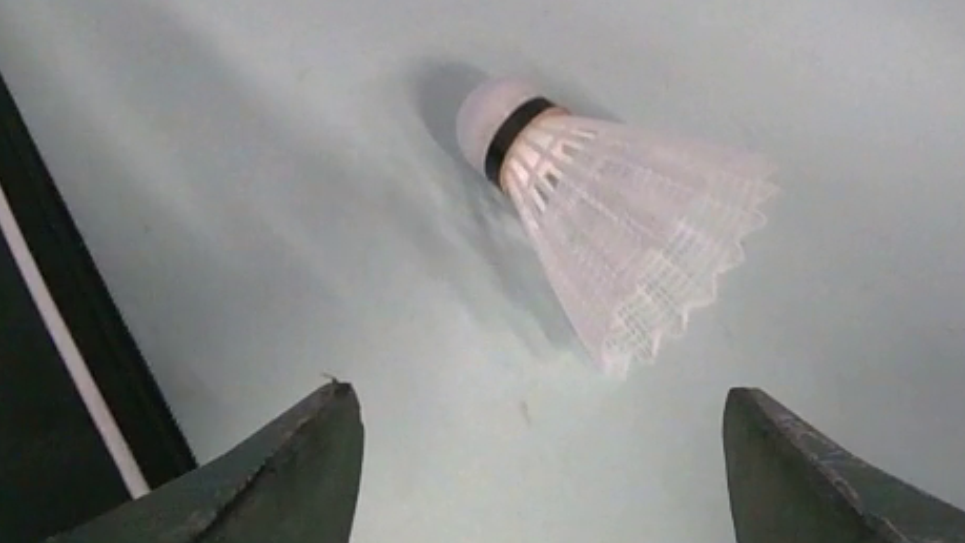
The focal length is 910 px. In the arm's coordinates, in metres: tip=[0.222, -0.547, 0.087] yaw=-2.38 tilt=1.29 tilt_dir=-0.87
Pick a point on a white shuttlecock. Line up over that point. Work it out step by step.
White shuttlecock: pixel (638, 200)
Going straight down, the gripper lands at: (471, 495)
Gap right in the image ~ 0.035 m
Gap up in the image ~ 0.069 m
Image right, in the arm's axes = (cos(yaw), sin(yaw)) = (cos(-2.38), sin(-2.38)) = (-0.724, -0.690)
Image up, in the arm's axes = (-sin(yaw), cos(yaw)) = (0.690, -0.724)
Move = gap right * image right + gap up * image up = 0.035 * (-0.724, -0.690) + 0.069 * (0.690, -0.724) = (0.022, -0.074) m
Goal = tip + move = (0.222, -0.547) + (0.022, -0.074) = (0.244, -0.621) m
Distance to move = sqrt(0.022**2 + (-0.074)**2) = 0.077 m
Lined up before moving (within 0.02 m)? 0.077 >= 0.02, so no
